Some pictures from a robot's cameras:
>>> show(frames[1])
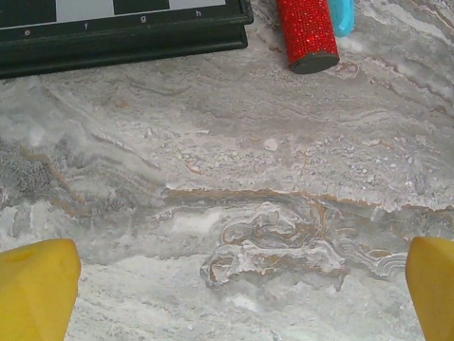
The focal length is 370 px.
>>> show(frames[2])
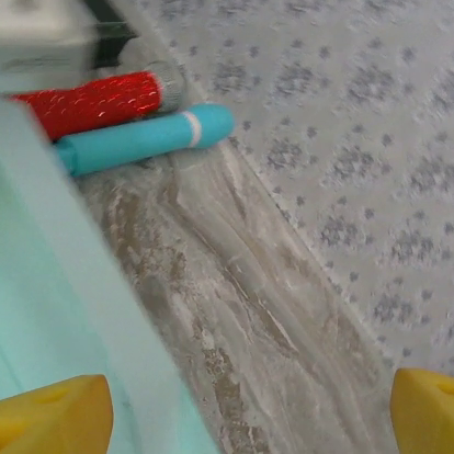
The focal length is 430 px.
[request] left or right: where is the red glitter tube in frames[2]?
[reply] left
